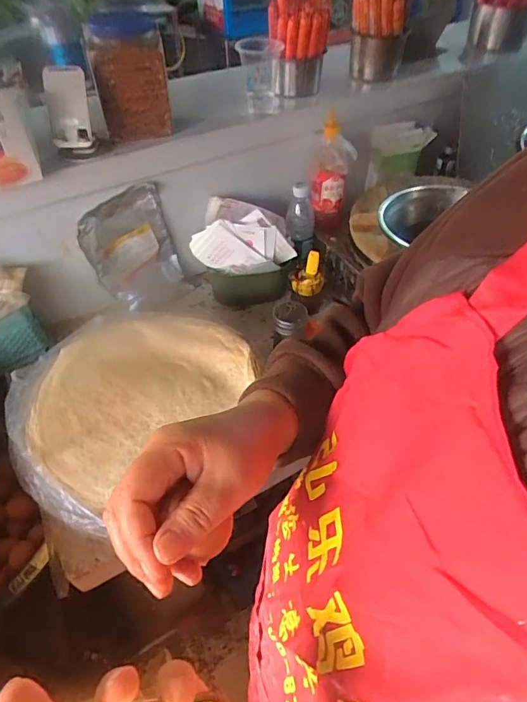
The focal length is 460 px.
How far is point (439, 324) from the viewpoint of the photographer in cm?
24.5

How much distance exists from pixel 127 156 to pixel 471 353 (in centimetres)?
81.8

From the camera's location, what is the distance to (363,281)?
1.362 ft

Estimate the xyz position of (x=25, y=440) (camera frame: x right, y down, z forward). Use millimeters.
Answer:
(-376, 143, 725)

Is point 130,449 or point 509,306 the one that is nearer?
point 509,306

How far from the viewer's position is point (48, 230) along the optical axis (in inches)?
35.62

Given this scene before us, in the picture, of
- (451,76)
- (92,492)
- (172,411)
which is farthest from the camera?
(451,76)

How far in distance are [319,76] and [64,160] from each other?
57.2 cm

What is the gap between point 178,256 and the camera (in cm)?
105.9

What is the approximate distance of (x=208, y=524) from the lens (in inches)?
9.49

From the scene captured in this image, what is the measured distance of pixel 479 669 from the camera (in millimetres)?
171

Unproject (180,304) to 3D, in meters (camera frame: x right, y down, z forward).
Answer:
(-0.188, -0.104, 1.046)

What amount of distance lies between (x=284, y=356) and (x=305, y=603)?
0.176 m

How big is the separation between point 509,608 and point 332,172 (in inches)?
36.08

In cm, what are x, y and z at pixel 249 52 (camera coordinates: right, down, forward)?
(-2.7, -58.3, 91.5)

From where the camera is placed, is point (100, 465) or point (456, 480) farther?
point (100, 465)

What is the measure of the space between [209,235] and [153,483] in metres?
0.751

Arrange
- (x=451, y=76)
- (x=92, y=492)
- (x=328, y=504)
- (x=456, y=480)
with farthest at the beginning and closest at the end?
(x=451, y=76), (x=92, y=492), (x=328, y=504), (x=456, y=480)

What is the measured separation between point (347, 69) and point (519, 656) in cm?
127.4

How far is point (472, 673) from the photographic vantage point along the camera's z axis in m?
0.174

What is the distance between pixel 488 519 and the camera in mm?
180

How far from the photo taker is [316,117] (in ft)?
3.598

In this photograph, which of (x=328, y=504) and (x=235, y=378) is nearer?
(x=328, y=504)
